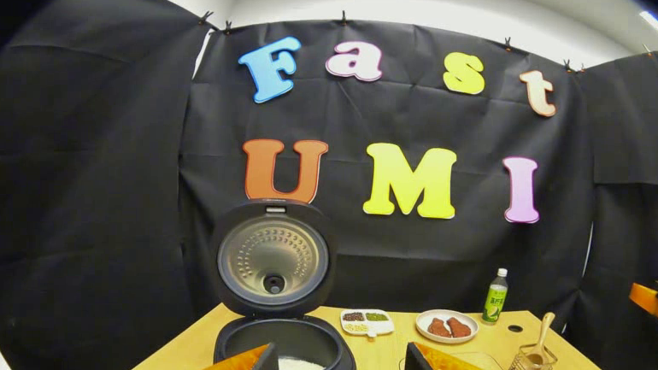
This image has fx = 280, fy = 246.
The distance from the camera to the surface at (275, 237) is forty-three centimetres.
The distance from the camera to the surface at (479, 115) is ninety-nine centimetres.
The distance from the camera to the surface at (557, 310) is seventy-nine centimetres.
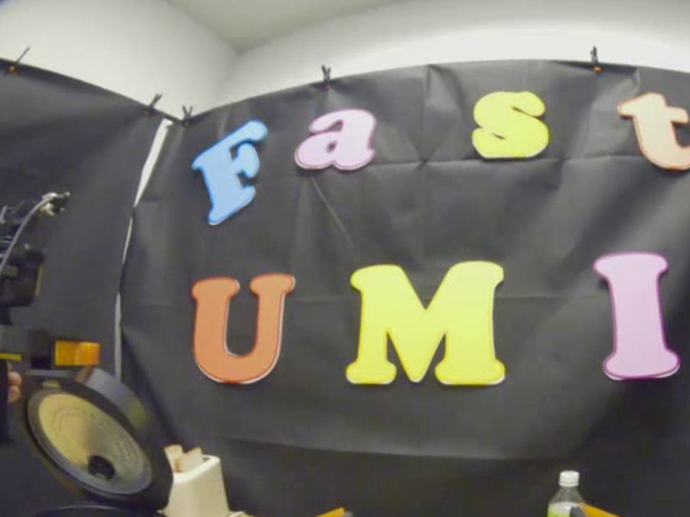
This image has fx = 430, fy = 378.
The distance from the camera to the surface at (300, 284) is one hundred six centimetres.
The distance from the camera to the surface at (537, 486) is seventy centimetres.
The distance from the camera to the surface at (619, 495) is sixty-two centimetres.
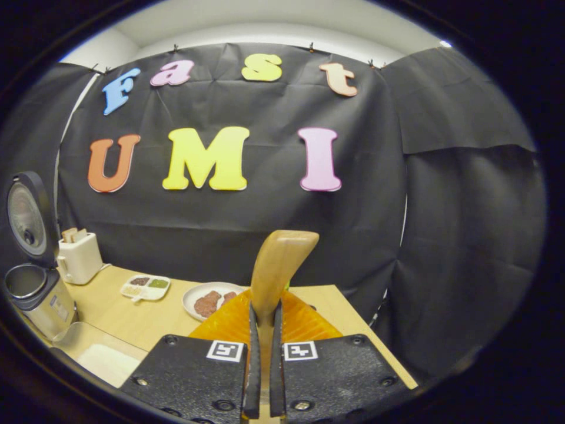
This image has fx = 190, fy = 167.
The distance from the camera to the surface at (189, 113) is sixty-six centimetres.
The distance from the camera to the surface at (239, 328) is eight centimetres.
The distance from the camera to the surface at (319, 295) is fifty-six centimetres.
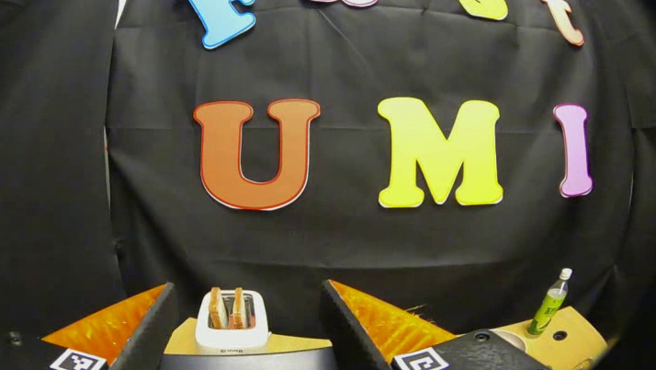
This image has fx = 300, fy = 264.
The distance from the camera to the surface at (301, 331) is seventy-one centimetres.
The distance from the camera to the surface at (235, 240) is sixty-nine centimetres.
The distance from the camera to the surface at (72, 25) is forty-five centimetres.
